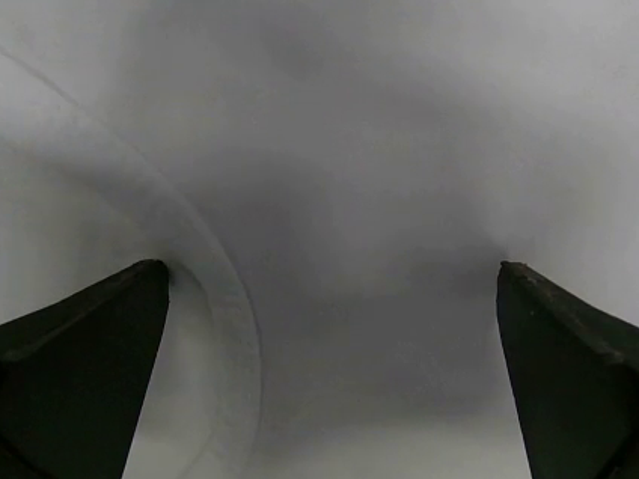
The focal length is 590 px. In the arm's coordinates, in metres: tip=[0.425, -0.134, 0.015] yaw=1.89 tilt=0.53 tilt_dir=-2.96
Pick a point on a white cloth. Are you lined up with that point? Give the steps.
White cloth: at (416, 62)
Where the gripper would land: (328, 270)
Error right in the image ≈ 0.020 m
Error up in the image ≈ 0.052 m
Image right, in the arm's axes = (cos(yaw), sin(yaw)) = (cos(1.89), sin(1.89)) = (-0.314, 0.949)
Image up, in the arm's axes = (-sin(yaw), cos(yaw)) = (-0.949, -0.314)
Move = error right × image right + error up × image up = 0.020 × (-0.314, 0.949) + 0.052 × (-0.949, -0.314) = (-0.056, 0.003) m
Goal = tip + move = (0.425, -0.134) + (-0.056, 0.003) = (0.369, -0.131) m
Length of the move = √((-0.056)² + 0.003²) = 0.056 m
Lined up (within 0.02 m)? 0.056 ≥ 0.02, so no
